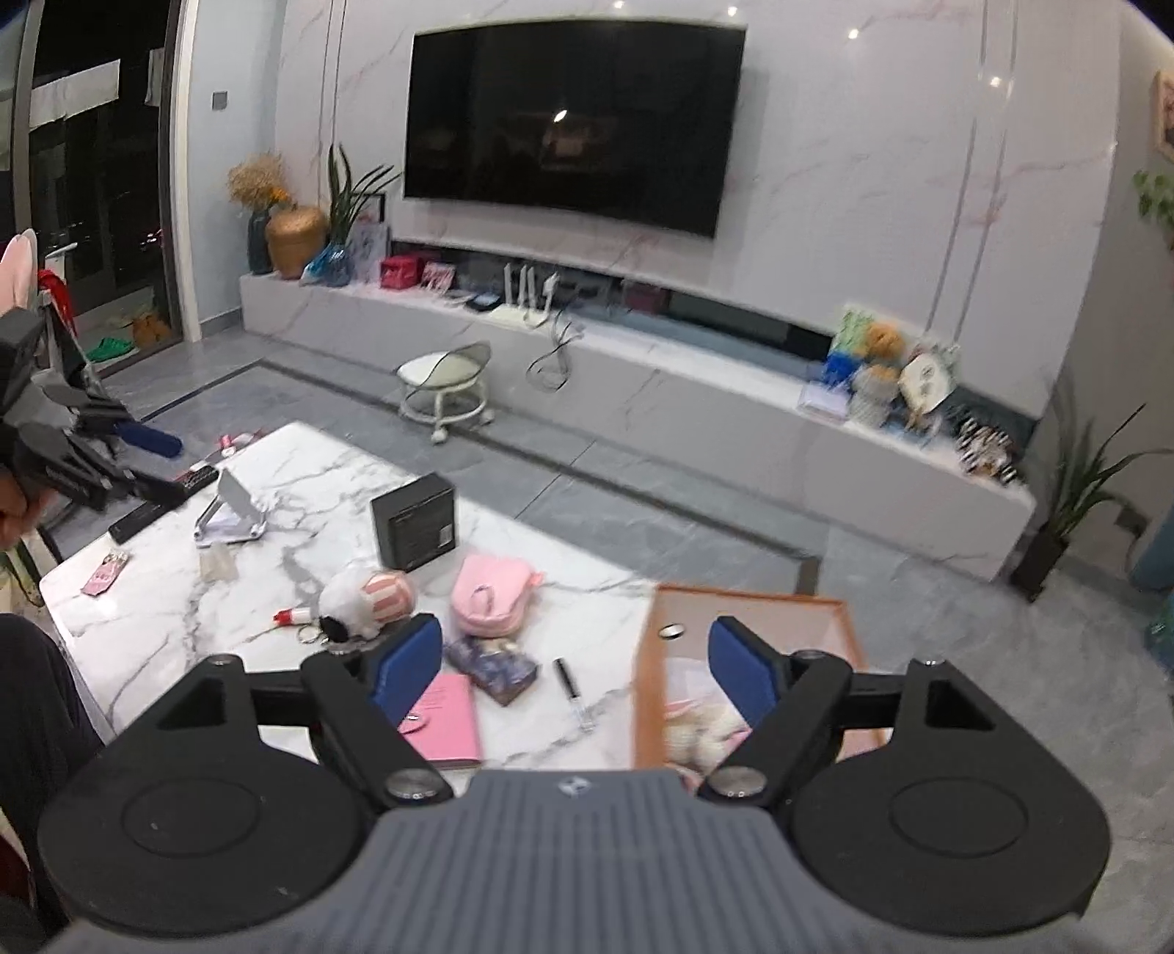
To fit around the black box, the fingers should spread 4 in.
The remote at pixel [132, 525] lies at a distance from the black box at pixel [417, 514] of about 20 in.
